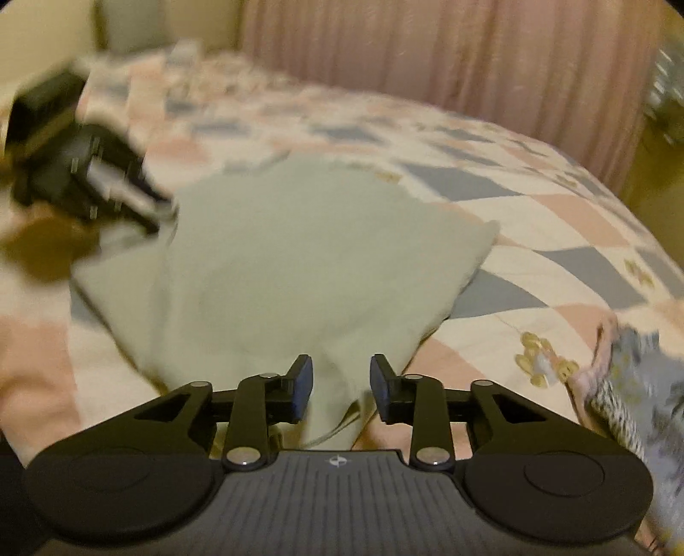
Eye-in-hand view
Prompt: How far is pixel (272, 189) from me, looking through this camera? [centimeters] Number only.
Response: 37.3

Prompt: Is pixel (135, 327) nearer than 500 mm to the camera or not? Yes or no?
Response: Yes.

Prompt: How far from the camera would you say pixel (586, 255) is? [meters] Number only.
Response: 0.364

